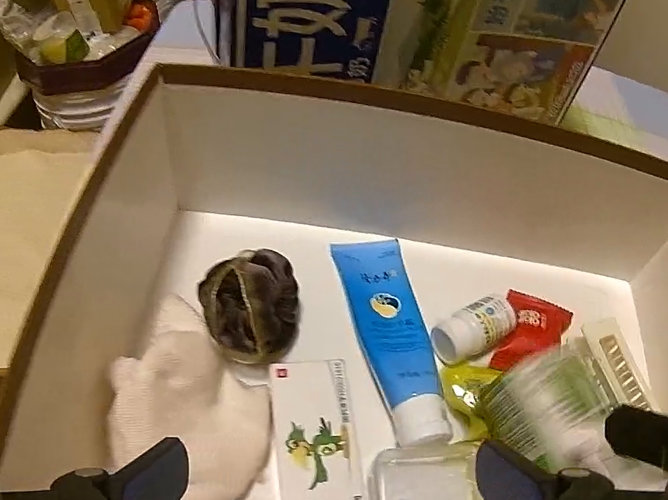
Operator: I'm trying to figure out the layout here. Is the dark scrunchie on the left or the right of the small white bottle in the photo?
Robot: left
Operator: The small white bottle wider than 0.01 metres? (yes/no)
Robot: yes
